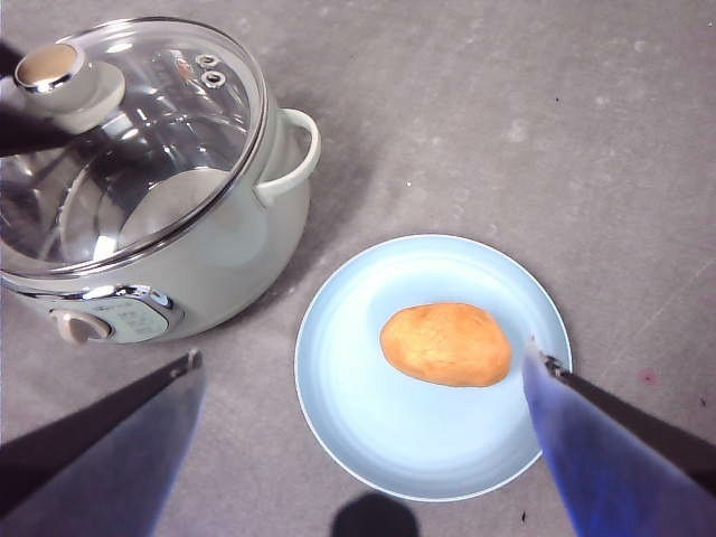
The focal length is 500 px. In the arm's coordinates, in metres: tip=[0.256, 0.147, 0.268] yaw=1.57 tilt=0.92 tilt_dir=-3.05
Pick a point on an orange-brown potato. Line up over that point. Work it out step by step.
Orange-brown potato: pixel (449, 344)
Where the gripper would land: (404, 491)
Offset right in the image ≈ 0.034 m
Offset up in the image ≈ 0.083 m
Image right, in the arm's axes = (cos(yaw), sin(yaw)) = (cos(1.57), sin(1.57)) = (0.001, 1.000)
Image up, in the arm's axes = (-sin(yaw), cos(yaw)) = (-1.000, 0.001)
Move = offset right × image right + offset up × image up = 0.034 × (0.001, 1.000) + 0.083 × (-1.000, 0.001) = (-0.083, 0.034) m
Goal = tip + move = (0.256, 0.147) + (-0.083, 0.034) = (0.173, 0.181) m
Length of the move = √((-0.083)² + 0.034²) = 0.090 m
Lined up before moving (within 0.02 m)? 0.090 ≥ 0.02, so no
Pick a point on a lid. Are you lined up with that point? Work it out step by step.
Lid: pixel (154, 156)
Where the gripper would land: (404, 491)
Offset right in the image ≈ -0.221 m
Offset up in the image ≈ 0.284 m
Image right, in the arm's axes = (cos(yaw), sin(yaw)) = (cos(1.57), sin(1.57)) = (0.001, 1.000)
Image up, in the arm's axes = (-sin(yaw), cos(yaw)) = (-1.000, 0.001)
Move = offset right × image right + offset up × image up = -0.221 × (0.001, 1.000) + 0.284 × (-1.000, 0.001) = (-0.284, -0.221) m
Goal = tip + move = (0.256, 0.147) + (-0.284, -0.221) = (-0.028, -0.074) m
Length of the move = √((-0.284)² + (-0.221)²) = 0.360 m
Lined up (within 0.02 m)? 0.360 ≥ 0.02, so no
